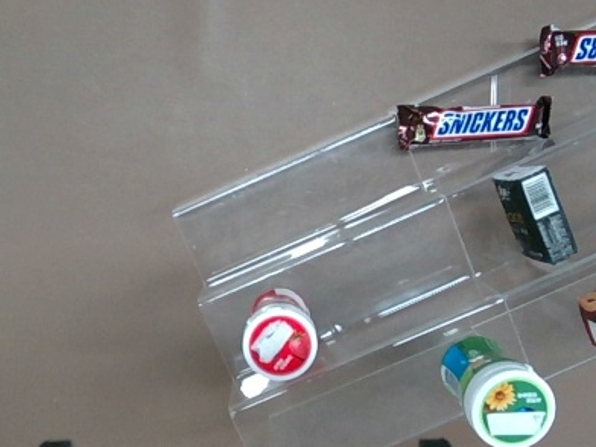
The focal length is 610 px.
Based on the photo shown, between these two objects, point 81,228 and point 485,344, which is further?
point 81,228

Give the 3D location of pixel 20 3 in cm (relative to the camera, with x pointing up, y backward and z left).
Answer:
(20.2, -56.1, 25.6)

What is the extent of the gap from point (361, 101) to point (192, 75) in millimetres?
162

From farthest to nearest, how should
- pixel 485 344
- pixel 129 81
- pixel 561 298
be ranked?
pixel 129 81 > pixel 561 298 > pixel 485 344

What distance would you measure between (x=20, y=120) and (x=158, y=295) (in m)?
0.210

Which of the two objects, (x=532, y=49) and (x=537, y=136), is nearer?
(x=537, y=136)

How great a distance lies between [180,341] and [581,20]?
1.619 ft

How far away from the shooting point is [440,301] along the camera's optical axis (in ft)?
1.920

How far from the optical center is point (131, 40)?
0.567m

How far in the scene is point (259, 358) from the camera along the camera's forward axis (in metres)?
0.400

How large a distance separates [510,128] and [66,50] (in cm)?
40.9

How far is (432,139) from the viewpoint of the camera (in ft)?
1.788

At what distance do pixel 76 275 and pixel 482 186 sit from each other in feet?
1.314

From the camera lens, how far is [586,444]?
1.995 feet

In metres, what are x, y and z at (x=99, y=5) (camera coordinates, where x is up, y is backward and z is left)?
(0.202, -0.563, 0.183)

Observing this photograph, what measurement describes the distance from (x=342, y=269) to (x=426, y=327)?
9.8cm

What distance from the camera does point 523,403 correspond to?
1.111 feet

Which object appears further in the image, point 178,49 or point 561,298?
point 178,49

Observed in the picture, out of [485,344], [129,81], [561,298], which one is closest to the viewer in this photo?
[485,344]

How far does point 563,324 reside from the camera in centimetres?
50.6

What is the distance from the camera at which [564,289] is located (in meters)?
0.503

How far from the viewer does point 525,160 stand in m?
0.517

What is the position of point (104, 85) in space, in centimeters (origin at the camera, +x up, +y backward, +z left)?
(12.9, -56.9, 18.2)
